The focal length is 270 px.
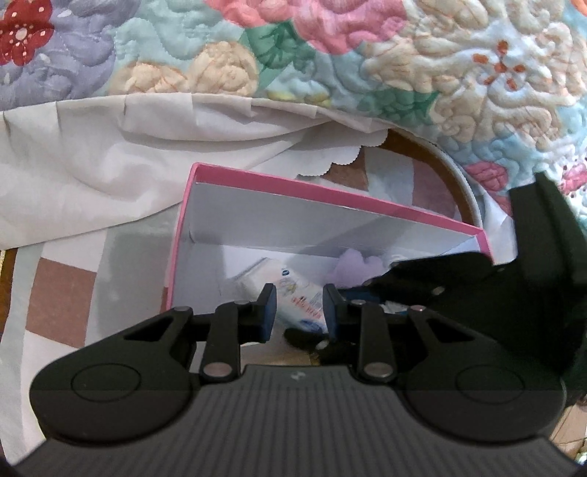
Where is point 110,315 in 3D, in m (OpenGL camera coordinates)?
(-0.148, -0.070, -0.173)

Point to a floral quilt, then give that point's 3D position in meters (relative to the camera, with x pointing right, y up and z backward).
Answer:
(367,55), at (0.045, 0.108, -0.145)

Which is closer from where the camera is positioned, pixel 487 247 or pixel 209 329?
pixel 209 329

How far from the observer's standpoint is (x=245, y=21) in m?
0.140

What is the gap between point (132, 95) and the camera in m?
0.143

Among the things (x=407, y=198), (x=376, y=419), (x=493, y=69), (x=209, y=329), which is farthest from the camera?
(x=407, y=198)

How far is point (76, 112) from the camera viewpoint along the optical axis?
0.125 meters

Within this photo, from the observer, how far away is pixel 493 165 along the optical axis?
0.192m

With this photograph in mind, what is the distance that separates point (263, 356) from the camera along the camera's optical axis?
0.206 m

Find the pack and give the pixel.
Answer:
(299, 299)

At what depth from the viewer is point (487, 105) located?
0.471ft

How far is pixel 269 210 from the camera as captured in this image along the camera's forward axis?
0.627 ft

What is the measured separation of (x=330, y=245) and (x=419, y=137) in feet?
0.429

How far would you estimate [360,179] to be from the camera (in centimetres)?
31.1

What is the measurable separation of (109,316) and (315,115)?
0.765ft

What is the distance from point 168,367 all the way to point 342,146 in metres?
0.244

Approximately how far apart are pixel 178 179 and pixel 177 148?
2.6 centimetres

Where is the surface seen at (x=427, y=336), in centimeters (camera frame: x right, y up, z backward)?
(4.1, -3.4, -7.3)
